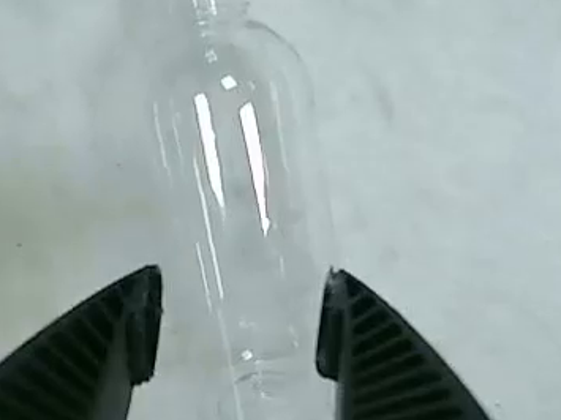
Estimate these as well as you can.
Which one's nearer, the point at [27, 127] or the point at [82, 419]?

the point at [82, 419]

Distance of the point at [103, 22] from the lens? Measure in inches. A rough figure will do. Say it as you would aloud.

eight inches

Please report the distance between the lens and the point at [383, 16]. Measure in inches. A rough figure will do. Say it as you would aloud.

eight inches

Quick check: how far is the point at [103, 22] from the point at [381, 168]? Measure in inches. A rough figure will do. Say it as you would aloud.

three inches

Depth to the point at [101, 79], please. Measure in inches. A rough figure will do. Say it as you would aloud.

eight inches

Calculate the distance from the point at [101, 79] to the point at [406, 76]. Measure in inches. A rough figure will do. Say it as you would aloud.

three inches

